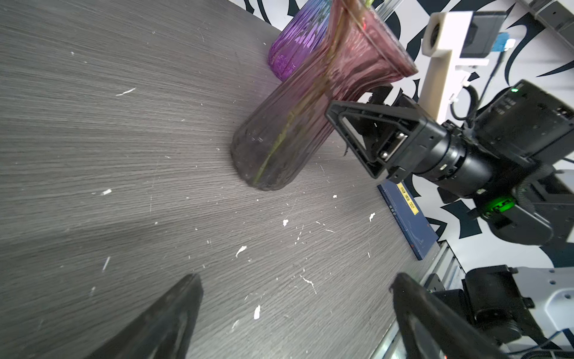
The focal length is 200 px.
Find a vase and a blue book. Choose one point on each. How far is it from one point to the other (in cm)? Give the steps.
Vase: at (359, 59), depth ≈ 18.4 cm
Blue book: at (421, 236), depth ≈ 51.0 cm
Gap in the image plane ≈ 36.3 cm
Depth gap = 51.0 − 18.4 = 32.6 cm
Total distance = √(gap in the image plane² + depth gap²) = √(36.3² + 32.6²) = 48.8 cm
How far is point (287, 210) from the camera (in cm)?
29.7
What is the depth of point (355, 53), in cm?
18.2
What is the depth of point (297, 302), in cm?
24.0
